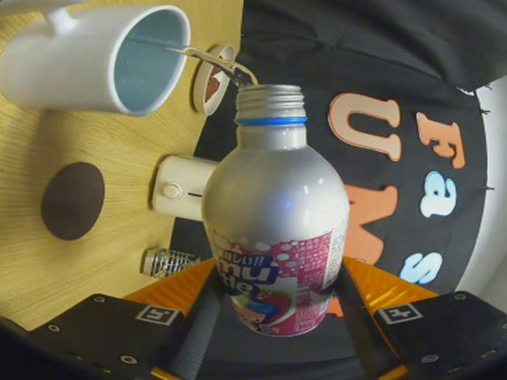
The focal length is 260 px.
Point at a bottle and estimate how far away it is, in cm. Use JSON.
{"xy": [274, 208], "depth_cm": 9.2}
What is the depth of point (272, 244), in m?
0.094
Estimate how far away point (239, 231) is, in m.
0.095
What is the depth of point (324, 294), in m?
0.116
